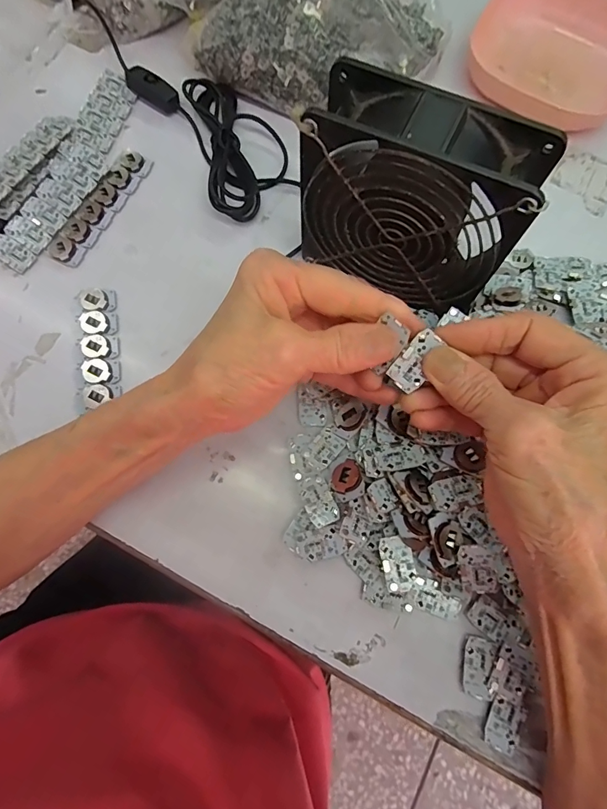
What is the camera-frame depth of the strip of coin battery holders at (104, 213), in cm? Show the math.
Opposite edges: (141, 155), (58, 261)
Real span across the view ≈ 10.2 cm
Span in pixels = √((141 − 58)² + (261 − 155)²) = 135 px
Focal length ≈ 410 px
Depth = focal length × real span / span in pixels = 410 × 10.2 / 135 = 31.0 cm
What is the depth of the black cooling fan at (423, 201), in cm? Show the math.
Opposite edges: (301, 119), (544, 206)
Real span across the view ≈ 15.0 cm
Span in pixels = √((544 − 301)² + (206 − 119)²) = 258 px
Depth = focal length × real span / span in pixels = 410 × 15.0 / 258 = 23.8 cm
